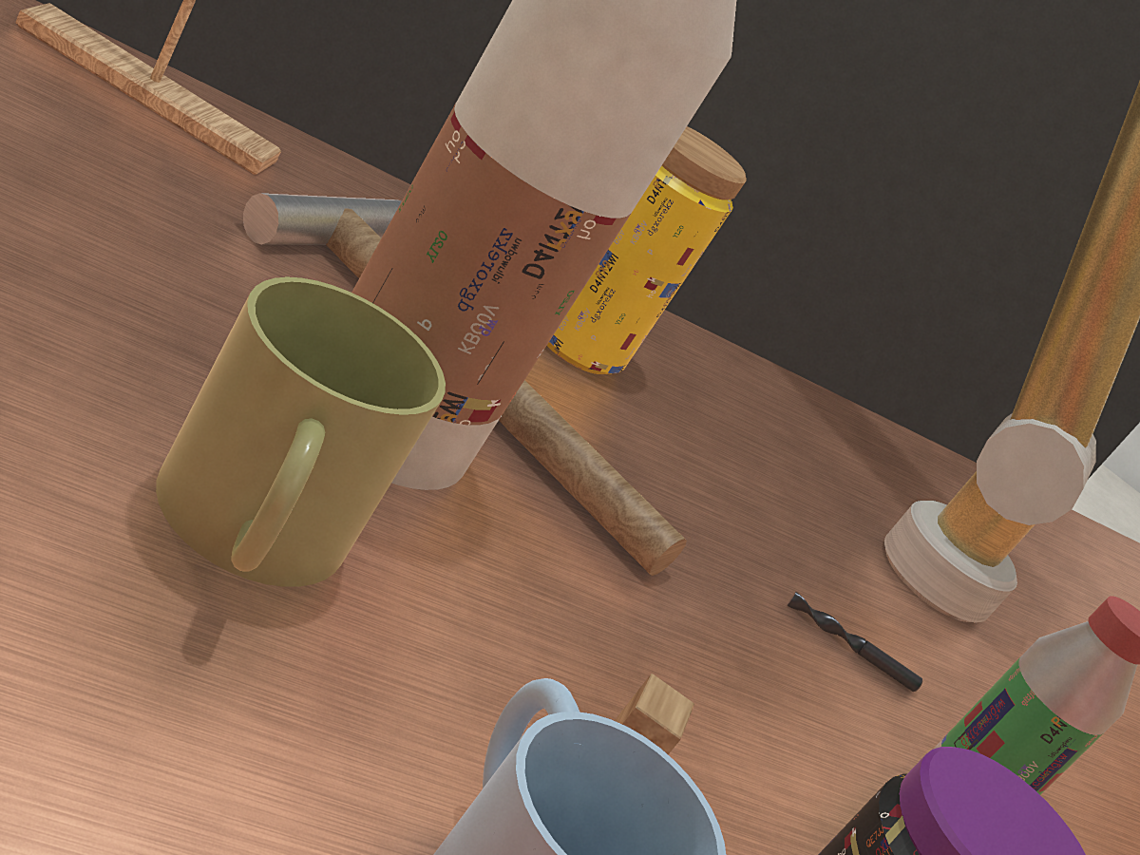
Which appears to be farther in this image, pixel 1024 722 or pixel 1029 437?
pixel 1029 437

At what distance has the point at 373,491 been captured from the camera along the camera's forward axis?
1.717 feet

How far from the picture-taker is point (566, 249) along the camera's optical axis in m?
0.57

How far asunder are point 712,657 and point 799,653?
6.8 centimetres

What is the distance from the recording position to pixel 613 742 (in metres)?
0.44

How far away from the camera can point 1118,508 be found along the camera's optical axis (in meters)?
3.44

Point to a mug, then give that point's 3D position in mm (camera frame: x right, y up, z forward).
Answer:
(304, 421), at (-93, 2, 485)

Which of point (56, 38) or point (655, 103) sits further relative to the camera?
point (56, 38)

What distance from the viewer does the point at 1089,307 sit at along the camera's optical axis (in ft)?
2.51

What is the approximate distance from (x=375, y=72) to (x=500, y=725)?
78.9 cm

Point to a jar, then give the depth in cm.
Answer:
(650, 256), 78.8 cm

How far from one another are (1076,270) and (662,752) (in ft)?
1.50

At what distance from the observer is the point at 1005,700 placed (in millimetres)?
643

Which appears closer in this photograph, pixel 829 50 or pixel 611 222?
pixel 611 222

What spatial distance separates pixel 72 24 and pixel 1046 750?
65.8cm

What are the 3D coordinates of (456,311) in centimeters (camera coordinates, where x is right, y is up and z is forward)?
(-4.8, 4.9, 58.3)

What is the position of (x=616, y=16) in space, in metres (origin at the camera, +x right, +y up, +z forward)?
(0.017, 0.155, 0.523)

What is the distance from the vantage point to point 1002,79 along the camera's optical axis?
1.20m

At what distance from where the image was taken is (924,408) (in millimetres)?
1375
